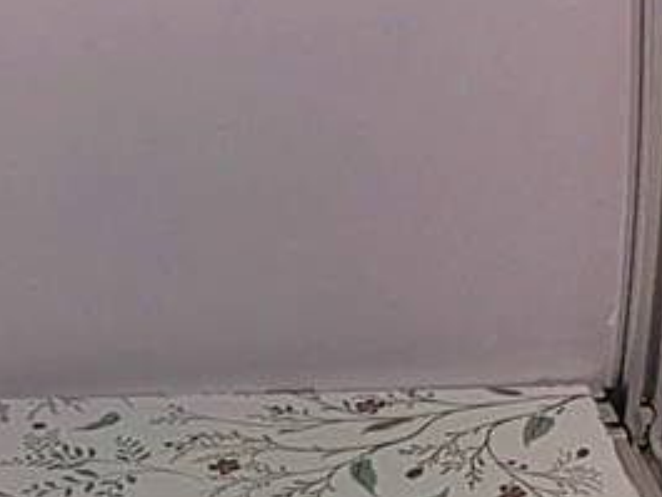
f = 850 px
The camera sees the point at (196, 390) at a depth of 51.9 cm.
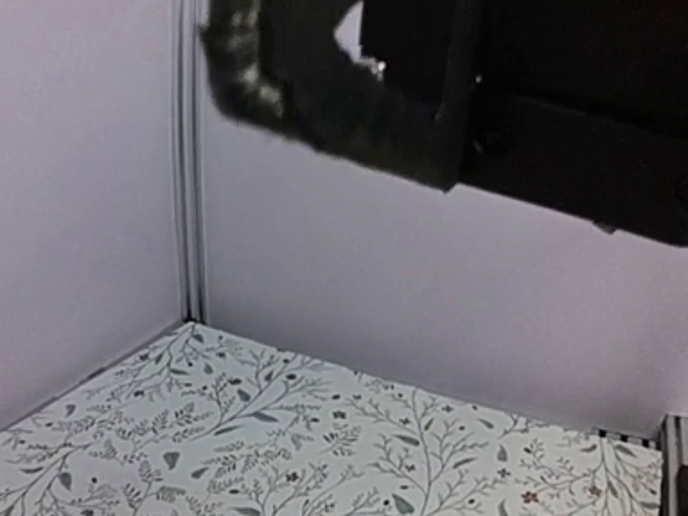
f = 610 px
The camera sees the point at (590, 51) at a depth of 10.0 cm.
